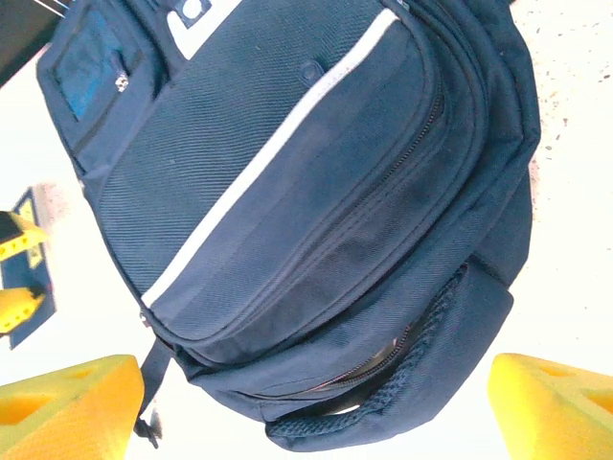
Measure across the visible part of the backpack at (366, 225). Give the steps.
Real size ≈ 28.2 cm
Endpoints: (99, 225), (531, 225)
Size in pixels = 531 - 99 = 432 px
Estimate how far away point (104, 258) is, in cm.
41.0
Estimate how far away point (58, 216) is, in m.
0.474
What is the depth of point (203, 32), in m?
0.256
